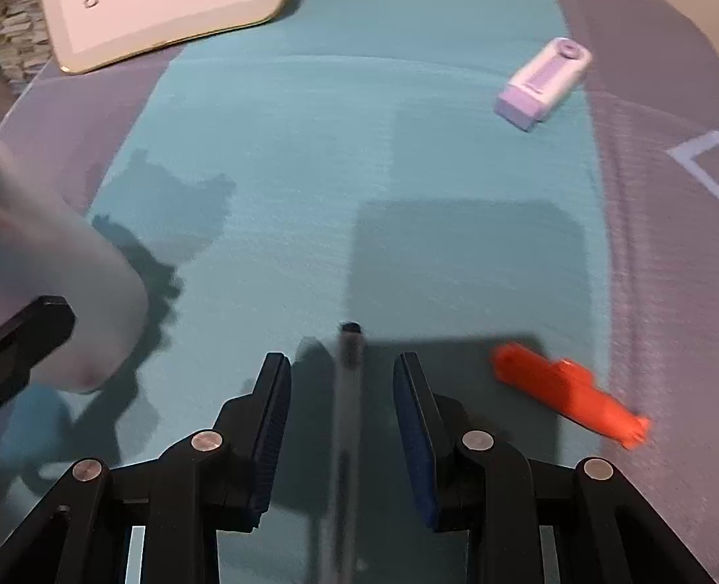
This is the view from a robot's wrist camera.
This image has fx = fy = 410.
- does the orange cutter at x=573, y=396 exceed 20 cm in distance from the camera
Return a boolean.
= False
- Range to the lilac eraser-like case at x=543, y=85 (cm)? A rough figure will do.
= 17
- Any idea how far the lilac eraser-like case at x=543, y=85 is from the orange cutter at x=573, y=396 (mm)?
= 143
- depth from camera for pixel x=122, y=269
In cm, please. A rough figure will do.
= 14
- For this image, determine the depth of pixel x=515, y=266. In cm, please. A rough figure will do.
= 15
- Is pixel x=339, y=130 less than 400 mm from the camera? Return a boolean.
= True
